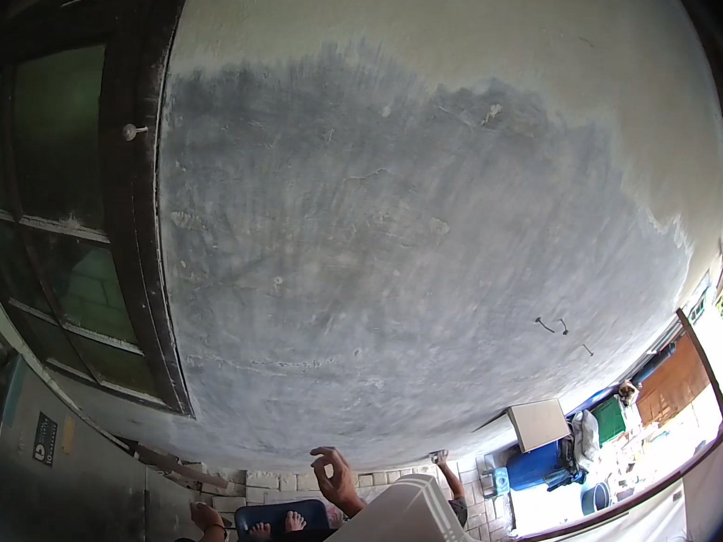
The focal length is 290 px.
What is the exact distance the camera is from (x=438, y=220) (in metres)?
0.406

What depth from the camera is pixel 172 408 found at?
76.6 centimetres

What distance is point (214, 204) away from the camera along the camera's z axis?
34.4cm

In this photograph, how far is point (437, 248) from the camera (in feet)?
1.440

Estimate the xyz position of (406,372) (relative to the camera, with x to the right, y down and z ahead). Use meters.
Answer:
(0.115, 0.255, 0.693)

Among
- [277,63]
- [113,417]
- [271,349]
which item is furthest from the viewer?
[113,417]

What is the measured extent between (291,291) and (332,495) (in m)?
0.390

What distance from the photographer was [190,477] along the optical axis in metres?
1.155

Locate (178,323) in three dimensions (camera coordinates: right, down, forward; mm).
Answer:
(-365, 106, 490)

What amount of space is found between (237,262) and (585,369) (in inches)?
59.07

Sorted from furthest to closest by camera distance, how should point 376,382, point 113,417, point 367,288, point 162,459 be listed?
1. point 162,459
2. point 113,417
3. point 376,382
4. point 367,288

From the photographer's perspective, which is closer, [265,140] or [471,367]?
[265,140]

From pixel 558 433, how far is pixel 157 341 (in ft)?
5.738

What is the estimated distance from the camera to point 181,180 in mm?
313

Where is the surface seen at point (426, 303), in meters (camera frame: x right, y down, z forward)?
(0.119, 0.060, 0.520)

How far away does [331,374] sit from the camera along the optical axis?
65.3 cm

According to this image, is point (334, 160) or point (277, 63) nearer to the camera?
point (277, 63)

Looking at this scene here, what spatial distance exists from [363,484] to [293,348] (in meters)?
1.647

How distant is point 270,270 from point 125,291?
1.064 ft

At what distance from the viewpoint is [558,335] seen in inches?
27.35

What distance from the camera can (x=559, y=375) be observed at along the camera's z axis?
96.2cm

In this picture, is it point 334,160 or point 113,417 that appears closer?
point 334,160

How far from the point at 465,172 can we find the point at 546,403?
1.474 m
